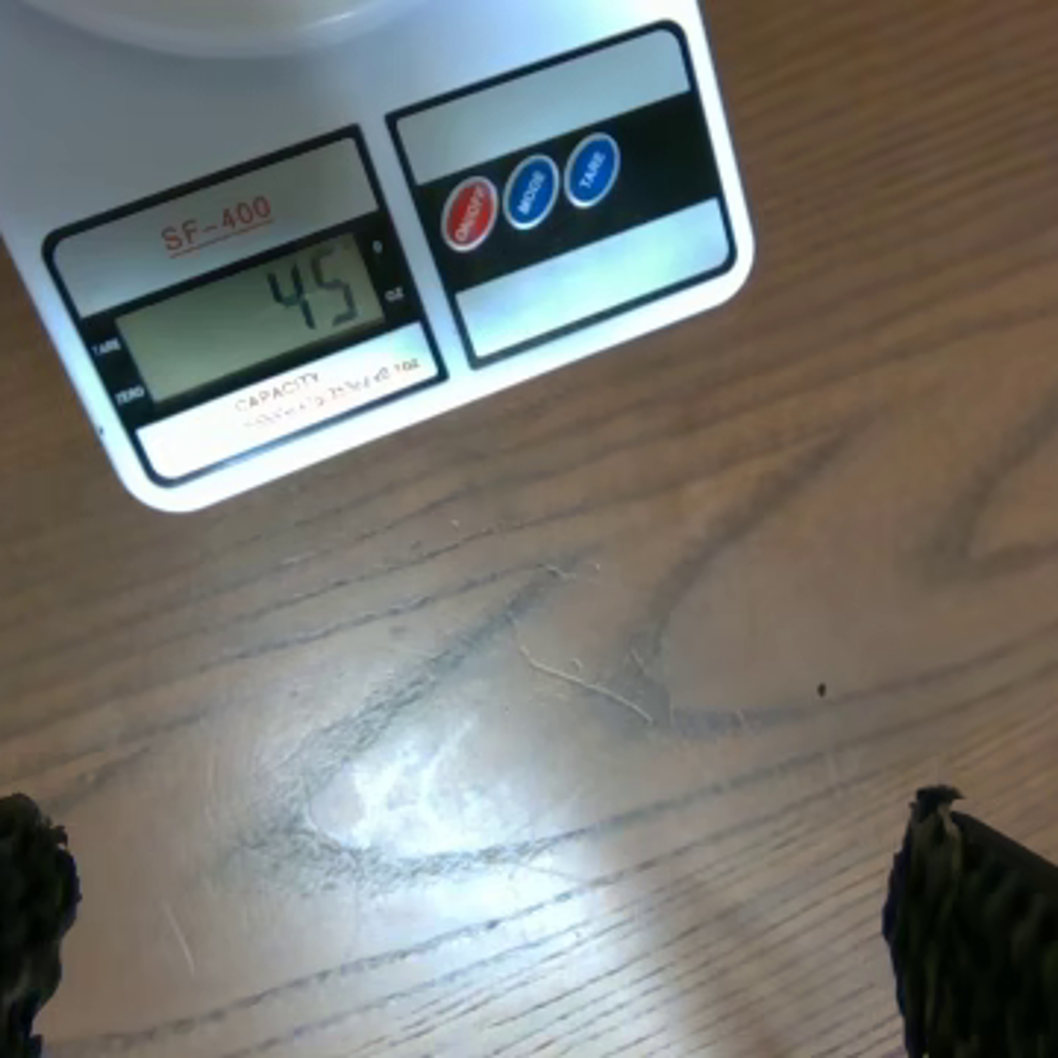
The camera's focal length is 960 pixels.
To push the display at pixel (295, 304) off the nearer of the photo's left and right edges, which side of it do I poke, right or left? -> right
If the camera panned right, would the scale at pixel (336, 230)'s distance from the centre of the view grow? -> yes
